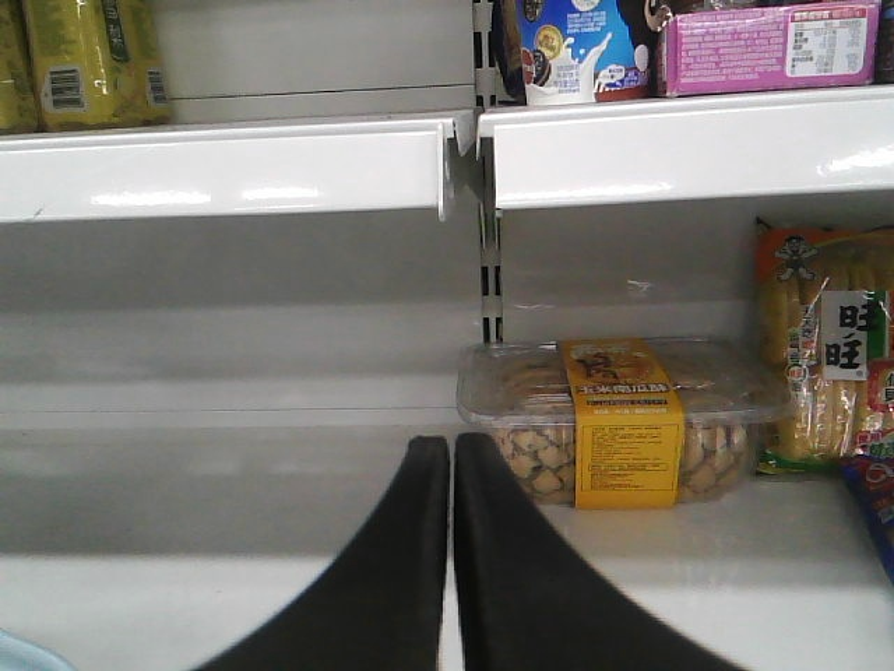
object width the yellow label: 2.9 in
